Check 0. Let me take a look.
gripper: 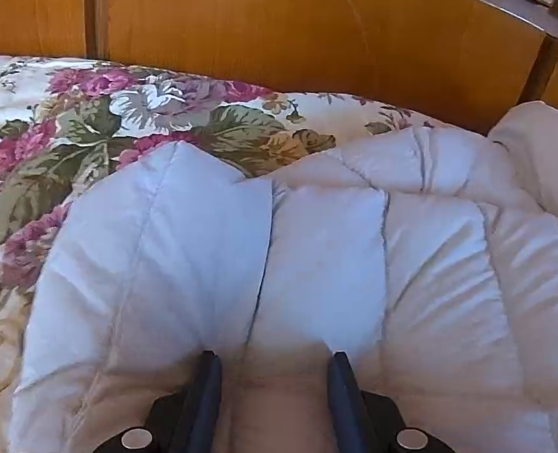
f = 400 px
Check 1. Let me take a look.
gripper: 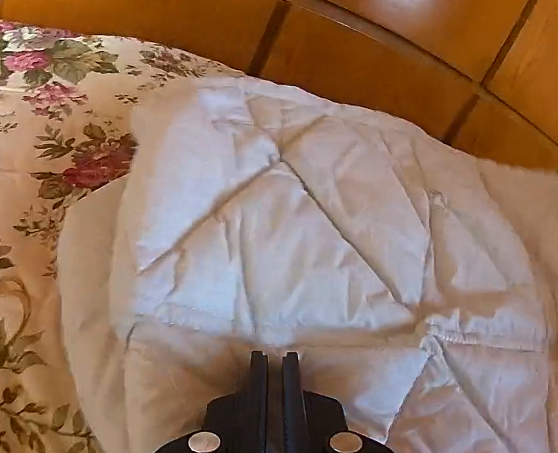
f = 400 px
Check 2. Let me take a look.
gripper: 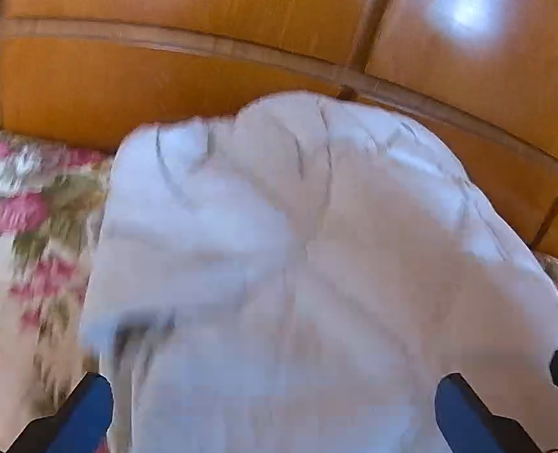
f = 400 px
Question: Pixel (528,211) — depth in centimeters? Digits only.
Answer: 55.2

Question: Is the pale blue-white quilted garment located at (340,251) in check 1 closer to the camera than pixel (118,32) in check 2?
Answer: Yes

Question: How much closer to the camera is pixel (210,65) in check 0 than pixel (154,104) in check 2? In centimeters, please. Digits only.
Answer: 9.2

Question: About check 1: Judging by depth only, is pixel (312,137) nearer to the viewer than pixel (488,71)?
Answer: Yes

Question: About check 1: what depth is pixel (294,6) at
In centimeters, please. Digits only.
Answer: 50.5

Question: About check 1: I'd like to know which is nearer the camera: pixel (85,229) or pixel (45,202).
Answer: pixel (85,229)

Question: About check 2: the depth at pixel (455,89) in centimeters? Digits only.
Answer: 43.5

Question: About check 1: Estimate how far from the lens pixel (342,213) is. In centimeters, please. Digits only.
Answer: 18.7

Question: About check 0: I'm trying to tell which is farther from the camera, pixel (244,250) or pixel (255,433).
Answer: pixel (244,250)

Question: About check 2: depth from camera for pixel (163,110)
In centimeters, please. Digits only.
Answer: 41.9

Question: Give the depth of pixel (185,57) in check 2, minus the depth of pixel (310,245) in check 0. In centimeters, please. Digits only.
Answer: 23.6

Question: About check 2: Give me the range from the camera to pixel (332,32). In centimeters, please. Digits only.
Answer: 39.1

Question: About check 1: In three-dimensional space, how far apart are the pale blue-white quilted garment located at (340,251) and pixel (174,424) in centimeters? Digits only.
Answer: 9.9

